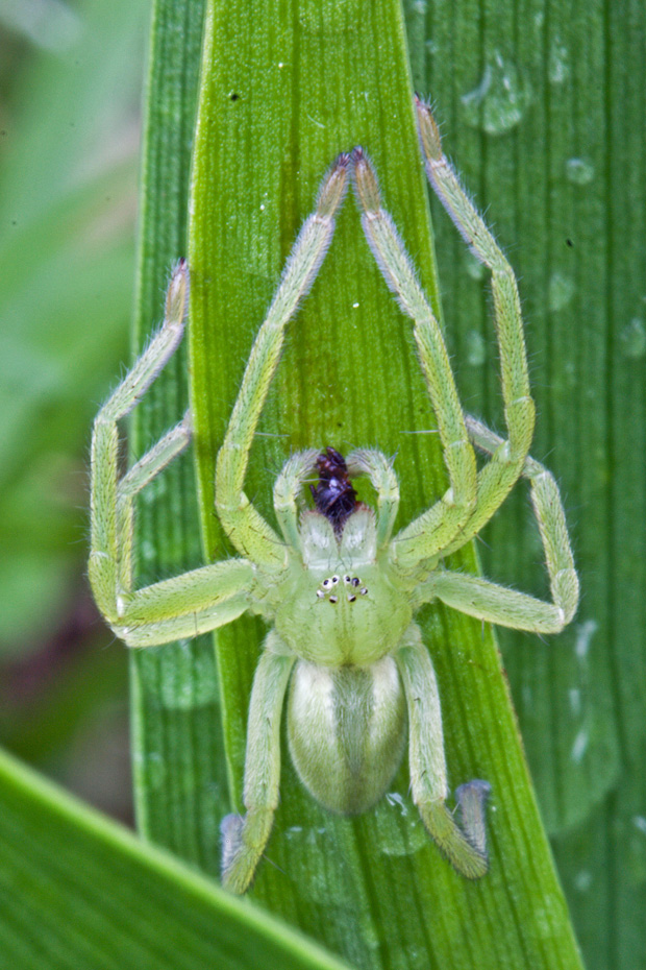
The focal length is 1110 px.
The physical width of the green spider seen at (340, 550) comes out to 2 cm.
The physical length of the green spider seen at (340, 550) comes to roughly 3 cm.
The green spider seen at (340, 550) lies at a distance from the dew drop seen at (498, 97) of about 2 cm.
